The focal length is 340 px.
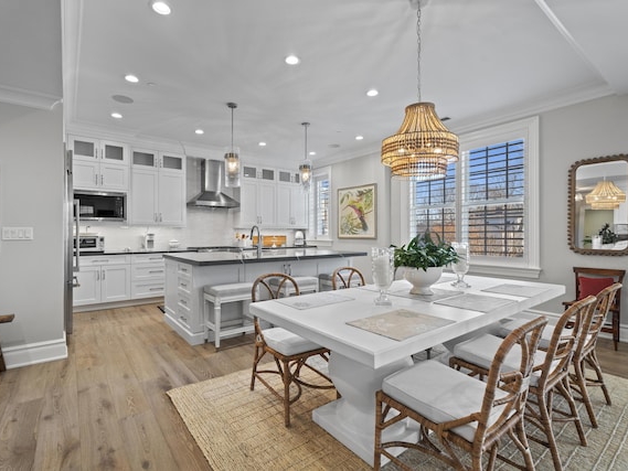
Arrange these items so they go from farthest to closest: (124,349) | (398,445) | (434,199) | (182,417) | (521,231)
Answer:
(434,199), (521,231), (124,349), (182,417), (398,445)

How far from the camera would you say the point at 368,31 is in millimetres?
2685

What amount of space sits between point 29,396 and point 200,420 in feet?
4.39

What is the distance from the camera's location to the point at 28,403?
220cm

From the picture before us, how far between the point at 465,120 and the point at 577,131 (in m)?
1.31

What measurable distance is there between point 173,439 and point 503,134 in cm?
484

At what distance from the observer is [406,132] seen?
248 centimetres

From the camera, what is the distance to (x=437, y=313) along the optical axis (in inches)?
69.5

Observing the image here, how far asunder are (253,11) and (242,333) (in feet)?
9.88

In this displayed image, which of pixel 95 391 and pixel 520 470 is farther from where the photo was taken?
pixel 95 391

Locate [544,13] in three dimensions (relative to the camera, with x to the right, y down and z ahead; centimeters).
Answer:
(166, -160, 250)

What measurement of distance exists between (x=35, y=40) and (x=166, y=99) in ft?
6.78

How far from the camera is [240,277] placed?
3.66m

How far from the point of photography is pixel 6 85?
2.59m

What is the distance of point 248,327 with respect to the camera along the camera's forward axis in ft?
11.8

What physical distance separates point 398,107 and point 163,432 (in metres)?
4.13

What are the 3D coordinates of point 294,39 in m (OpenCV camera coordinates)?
(-0.17, -1.62, 2.78)

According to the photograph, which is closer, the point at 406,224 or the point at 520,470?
the point at 520,470

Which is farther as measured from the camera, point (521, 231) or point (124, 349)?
point (521, 231)

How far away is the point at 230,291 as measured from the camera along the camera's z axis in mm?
3248

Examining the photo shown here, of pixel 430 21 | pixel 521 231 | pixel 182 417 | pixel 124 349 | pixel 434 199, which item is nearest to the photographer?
pixel 182 417

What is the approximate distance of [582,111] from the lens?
3831 mm

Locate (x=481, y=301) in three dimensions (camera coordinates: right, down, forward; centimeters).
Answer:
(99, 39, 203)
